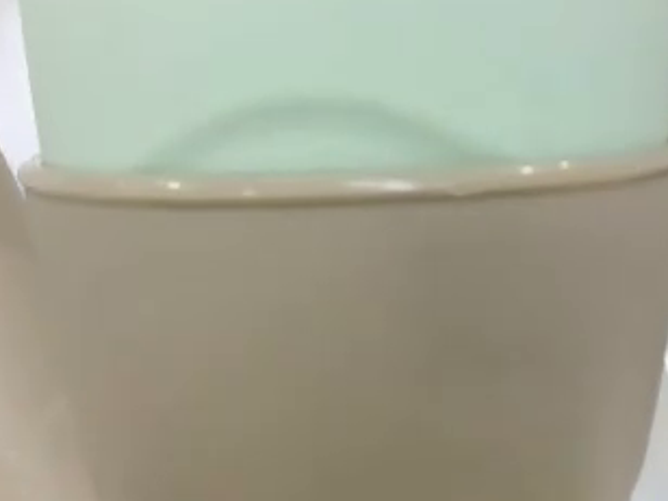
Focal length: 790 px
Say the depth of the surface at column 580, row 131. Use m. 0.061 metres.
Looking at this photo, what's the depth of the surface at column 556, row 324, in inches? 2.5 inches.
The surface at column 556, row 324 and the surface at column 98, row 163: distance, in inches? 1.6 inches.
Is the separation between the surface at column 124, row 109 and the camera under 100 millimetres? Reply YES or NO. YES.
